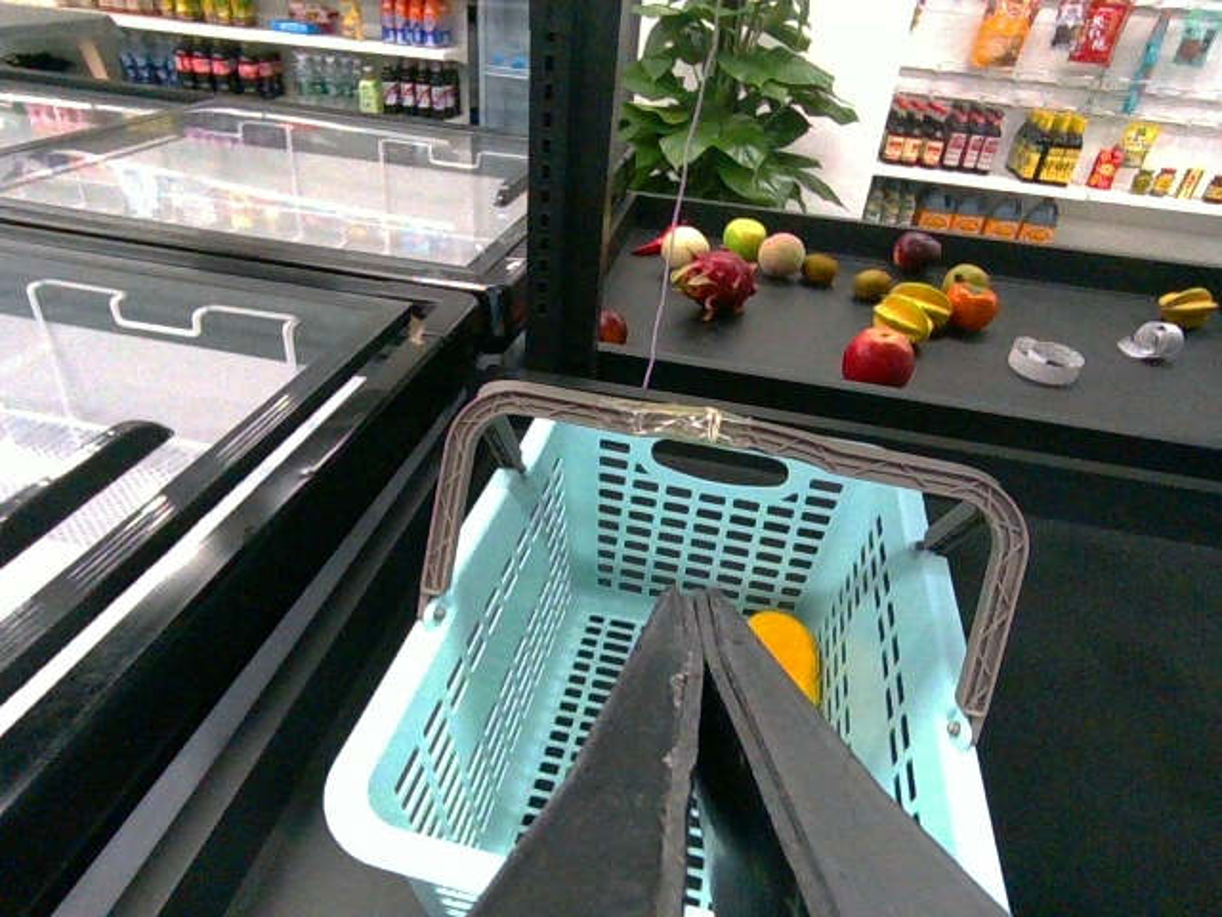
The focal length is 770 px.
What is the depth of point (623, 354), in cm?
96.6
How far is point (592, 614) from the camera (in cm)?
67.9
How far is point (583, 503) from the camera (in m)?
0.645
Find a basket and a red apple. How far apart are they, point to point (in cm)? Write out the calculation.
Basket: at (541, 591), depth ≈ 57.9 cm
Red apple: at (881, 358), depth ≈ 105.9 cm
Difference in the image plane ≈ 49.5 cm
Depth difference = 105.9 − 57.9 = 48.0 cm
Total distance = √(difference in the image plane² + depth difference²) = √(49.5² + 48.0²) = 69.0 cm
